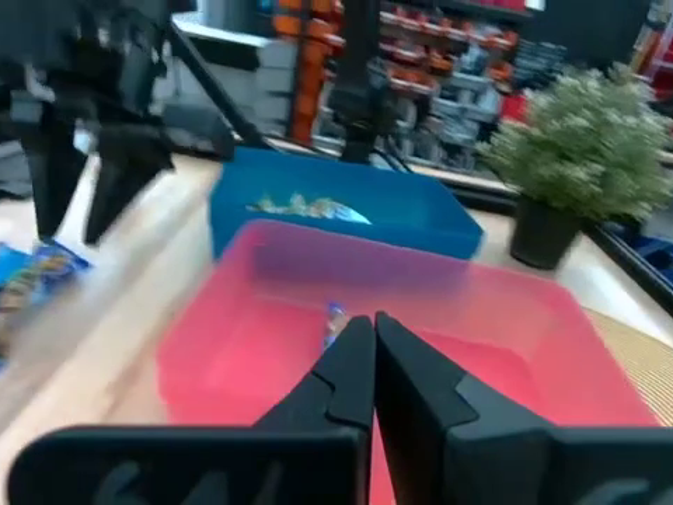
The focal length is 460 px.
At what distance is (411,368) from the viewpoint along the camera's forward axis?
76 mm

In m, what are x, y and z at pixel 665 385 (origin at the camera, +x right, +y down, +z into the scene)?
(0.274, 0.111, 0.383)

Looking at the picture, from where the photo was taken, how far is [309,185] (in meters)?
0.549

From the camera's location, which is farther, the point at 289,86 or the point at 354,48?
the point at 289,86

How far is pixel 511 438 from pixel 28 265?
1.217 feet

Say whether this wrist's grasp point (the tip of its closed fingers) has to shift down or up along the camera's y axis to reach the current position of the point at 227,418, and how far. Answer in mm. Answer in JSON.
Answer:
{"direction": "down", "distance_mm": 61}

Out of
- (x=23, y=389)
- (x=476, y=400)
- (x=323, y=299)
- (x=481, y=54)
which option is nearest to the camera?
(x=476, y=400)

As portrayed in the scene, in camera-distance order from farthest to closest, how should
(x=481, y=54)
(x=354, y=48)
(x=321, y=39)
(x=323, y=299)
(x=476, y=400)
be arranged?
1. (x=321, y=39)
2. (x=481, y=54)
3. (x=354, y=48)
4. (x=323, y=299)
5. (x=476, y=400)

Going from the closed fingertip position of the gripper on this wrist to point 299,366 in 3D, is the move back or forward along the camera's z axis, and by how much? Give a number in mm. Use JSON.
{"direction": "forward", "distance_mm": 210}

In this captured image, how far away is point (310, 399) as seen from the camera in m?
0.065

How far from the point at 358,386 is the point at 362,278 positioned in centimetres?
30.7

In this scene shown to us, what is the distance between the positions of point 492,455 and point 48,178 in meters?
0.329

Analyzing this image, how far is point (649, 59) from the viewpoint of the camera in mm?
3180

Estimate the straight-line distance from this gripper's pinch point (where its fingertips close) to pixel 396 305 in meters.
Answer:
0.277

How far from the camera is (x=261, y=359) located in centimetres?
31.9

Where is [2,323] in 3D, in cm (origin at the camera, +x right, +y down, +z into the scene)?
(-21.2, 4.5, 28.0)

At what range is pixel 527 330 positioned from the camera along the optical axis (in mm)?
373

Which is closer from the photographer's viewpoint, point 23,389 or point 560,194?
point 23,389

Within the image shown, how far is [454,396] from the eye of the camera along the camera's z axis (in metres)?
0.065

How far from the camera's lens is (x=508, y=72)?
2.050m

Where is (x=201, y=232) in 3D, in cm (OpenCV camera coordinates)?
(-14.3, -2.1, 47.8)

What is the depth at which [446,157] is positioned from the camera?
86.38 inches

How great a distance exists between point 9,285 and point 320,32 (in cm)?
244.6

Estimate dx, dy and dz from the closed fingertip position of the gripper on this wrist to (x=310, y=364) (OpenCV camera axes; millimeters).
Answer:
(-27, 60, 215)

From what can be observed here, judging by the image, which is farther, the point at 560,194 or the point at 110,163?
the point at 560,194

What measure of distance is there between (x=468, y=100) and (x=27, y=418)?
6.988ft

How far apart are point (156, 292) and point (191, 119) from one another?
158 millimetres
